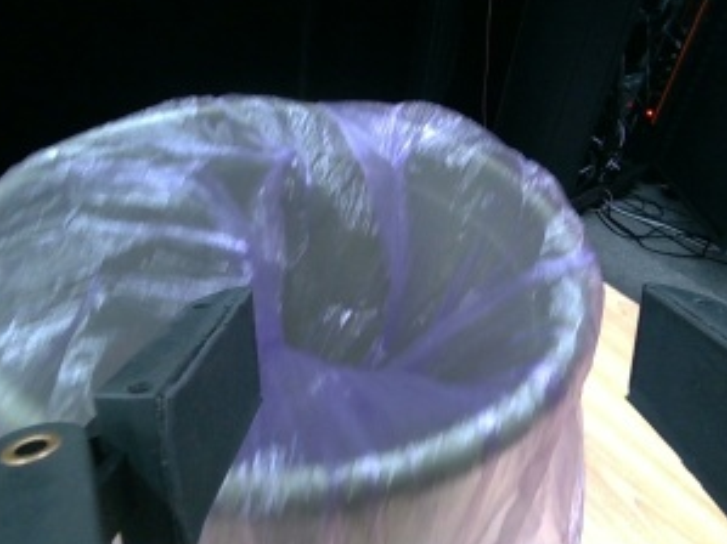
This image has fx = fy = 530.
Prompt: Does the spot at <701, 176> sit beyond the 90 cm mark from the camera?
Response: Yes.

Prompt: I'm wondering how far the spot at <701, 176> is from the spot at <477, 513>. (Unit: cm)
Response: 193.2 cm.

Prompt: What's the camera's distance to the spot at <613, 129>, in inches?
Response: 69.1 in.

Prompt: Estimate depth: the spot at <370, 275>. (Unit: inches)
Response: 10.6 in.

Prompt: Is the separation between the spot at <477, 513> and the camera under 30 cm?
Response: Yes.

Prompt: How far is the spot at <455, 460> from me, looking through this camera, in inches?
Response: 5.0 in.

